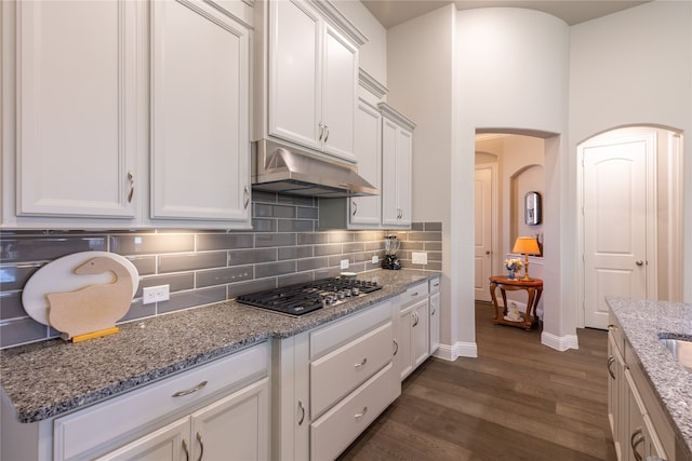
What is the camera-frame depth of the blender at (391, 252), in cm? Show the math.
Edge pixels: (391, 234), (391, 270)
Physical span parallel to the image plane ≈ 39.4 cm
Apparent span = 270 - 234 = 36 px
Focal length ≈ 310 px
Depth = focal length · physical span / apparent span = 310 · 39.4 / 36 = 339.3 cm
